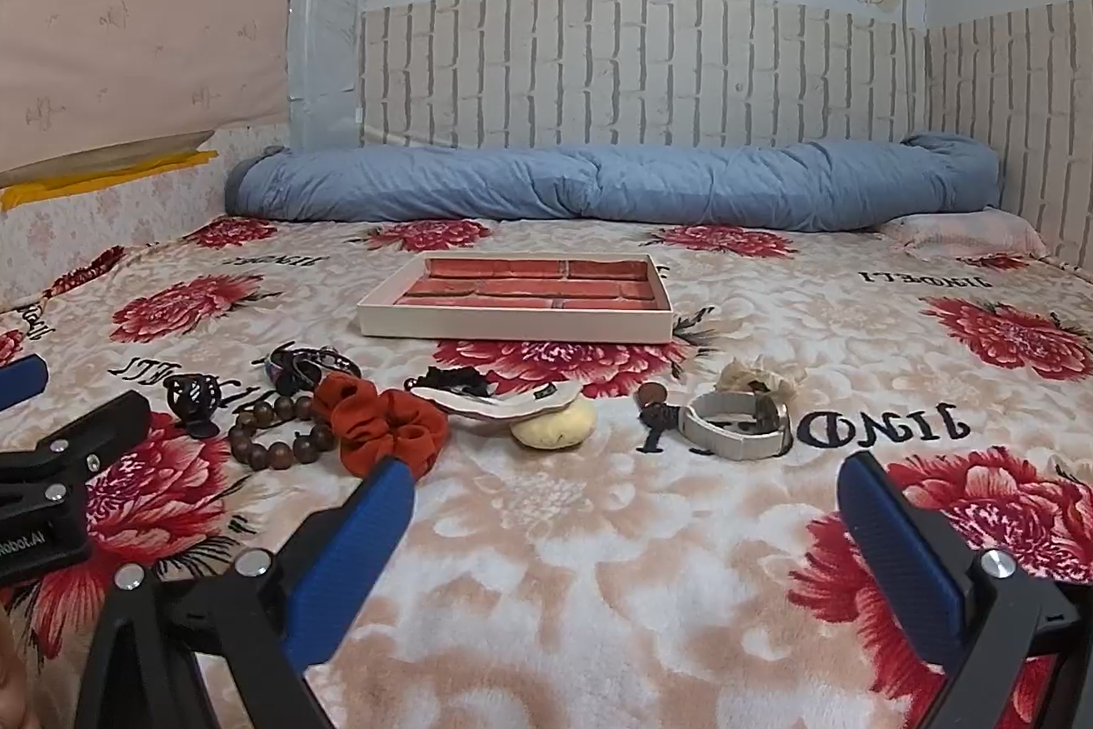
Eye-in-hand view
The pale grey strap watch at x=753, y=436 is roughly 8.0 cm across.
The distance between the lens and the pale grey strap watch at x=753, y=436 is 33.4 cm.
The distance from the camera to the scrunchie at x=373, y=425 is 29.8 cm.
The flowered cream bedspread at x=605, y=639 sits 18.6 cm from the camera.
